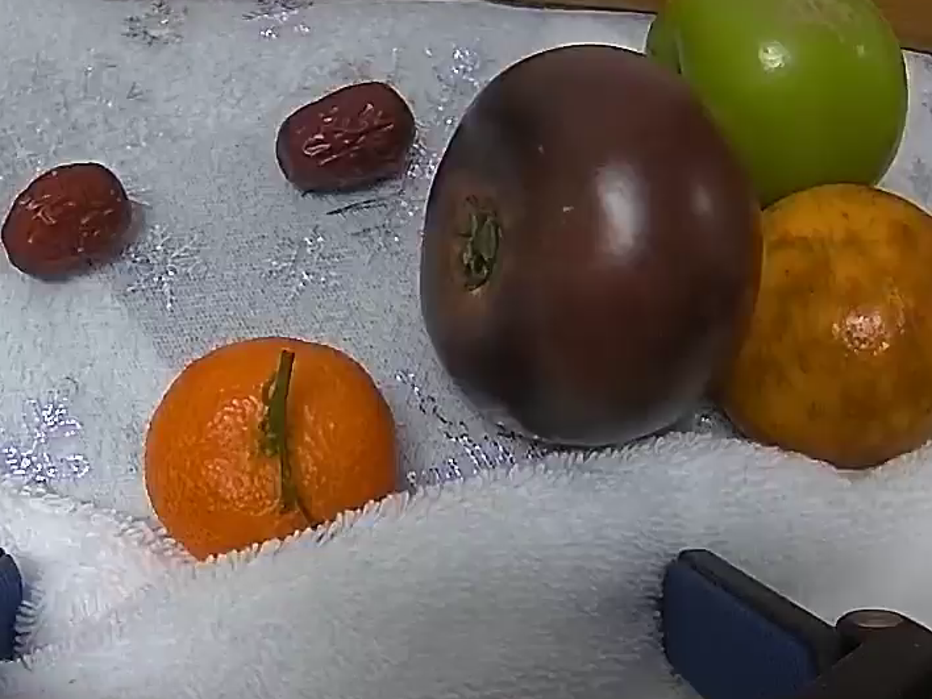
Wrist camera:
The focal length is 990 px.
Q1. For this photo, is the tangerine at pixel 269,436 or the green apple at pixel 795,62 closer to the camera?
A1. The tangerine.

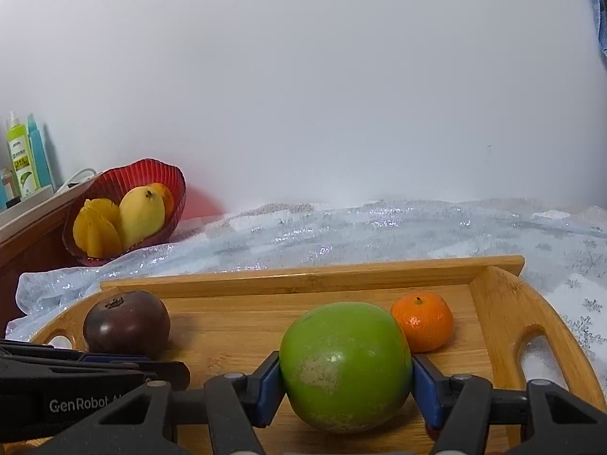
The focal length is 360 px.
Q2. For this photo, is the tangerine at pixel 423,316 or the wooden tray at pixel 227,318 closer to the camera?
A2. The tangerine.

